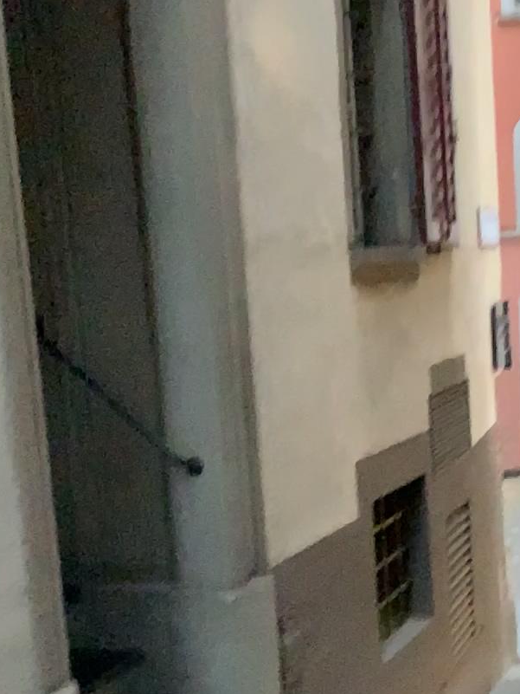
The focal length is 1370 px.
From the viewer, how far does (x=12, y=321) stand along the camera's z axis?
10.7 ft

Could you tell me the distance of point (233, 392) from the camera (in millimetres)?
4469

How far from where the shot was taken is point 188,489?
4432mm

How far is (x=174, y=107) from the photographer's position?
174 inches

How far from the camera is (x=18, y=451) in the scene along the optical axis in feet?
10.8

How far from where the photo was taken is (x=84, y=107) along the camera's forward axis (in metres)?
4.41

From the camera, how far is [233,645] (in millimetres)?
4375
